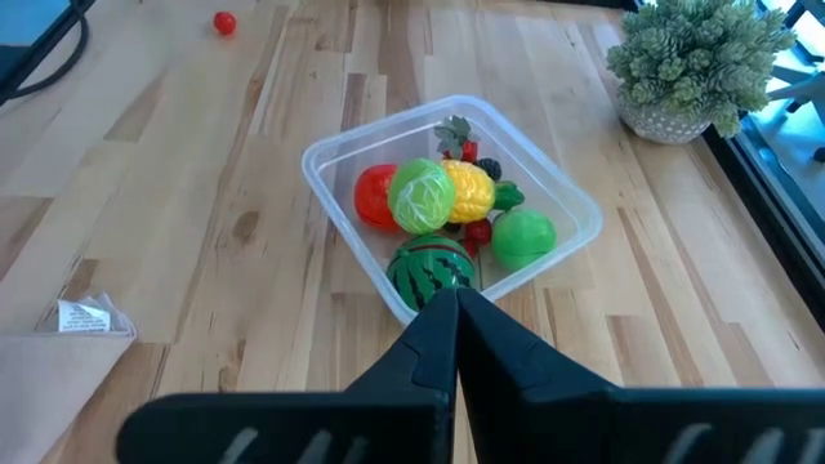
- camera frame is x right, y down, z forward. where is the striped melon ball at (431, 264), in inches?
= (0.4, 0.8, 10.9)
